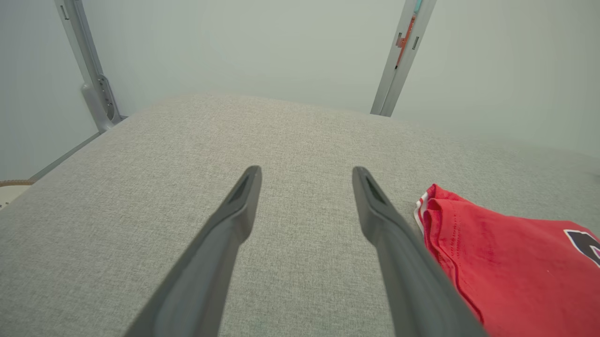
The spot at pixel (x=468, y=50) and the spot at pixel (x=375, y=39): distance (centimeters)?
27.2 centimeters
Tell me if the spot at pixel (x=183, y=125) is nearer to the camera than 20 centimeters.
No
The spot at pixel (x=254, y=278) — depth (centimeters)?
18.7 centimeters
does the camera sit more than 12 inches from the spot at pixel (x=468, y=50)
Yes
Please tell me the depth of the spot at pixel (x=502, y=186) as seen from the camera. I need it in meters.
0.312 meters
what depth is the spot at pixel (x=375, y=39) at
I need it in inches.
25.9 inches
